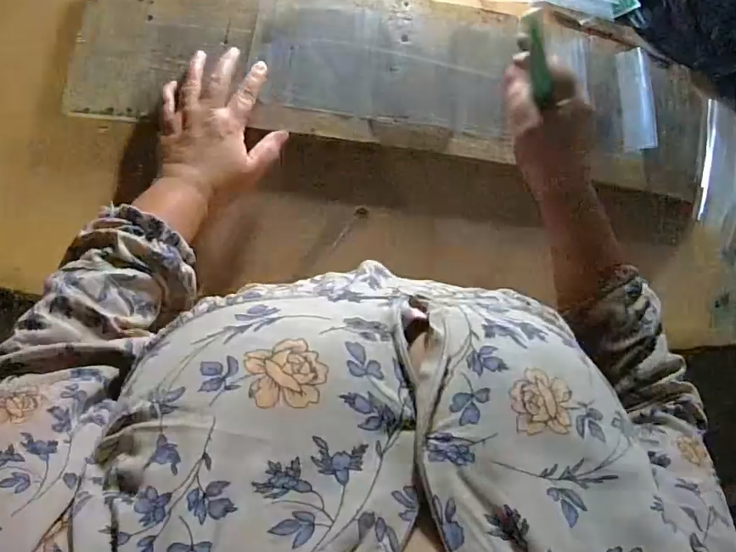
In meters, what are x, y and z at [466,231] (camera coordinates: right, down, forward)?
(0.094, -0.040, 0.491)

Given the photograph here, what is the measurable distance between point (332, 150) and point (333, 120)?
2.9cm

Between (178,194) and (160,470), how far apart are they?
0.263 metres

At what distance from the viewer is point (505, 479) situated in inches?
8.08

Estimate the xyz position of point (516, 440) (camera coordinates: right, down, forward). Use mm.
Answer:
(68, 73, 217)

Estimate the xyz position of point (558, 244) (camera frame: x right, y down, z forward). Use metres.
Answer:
(0.148, -0.020, 0.385)

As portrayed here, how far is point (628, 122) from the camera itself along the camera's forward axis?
1.633 feet

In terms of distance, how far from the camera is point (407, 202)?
485 mm

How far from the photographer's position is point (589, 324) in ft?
1.176

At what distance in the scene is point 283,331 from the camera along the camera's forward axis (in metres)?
0.242

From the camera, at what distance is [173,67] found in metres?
0.447

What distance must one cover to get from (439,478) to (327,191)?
33.2cm

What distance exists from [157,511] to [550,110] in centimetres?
34.9

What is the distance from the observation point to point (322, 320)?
25.2 centimetres

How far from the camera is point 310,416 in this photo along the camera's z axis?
0.686 ft

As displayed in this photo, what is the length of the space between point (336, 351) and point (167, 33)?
1.269ft

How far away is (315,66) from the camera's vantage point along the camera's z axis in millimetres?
464

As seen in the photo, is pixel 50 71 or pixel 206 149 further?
pixel 50 71

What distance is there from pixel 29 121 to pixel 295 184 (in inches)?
11.55
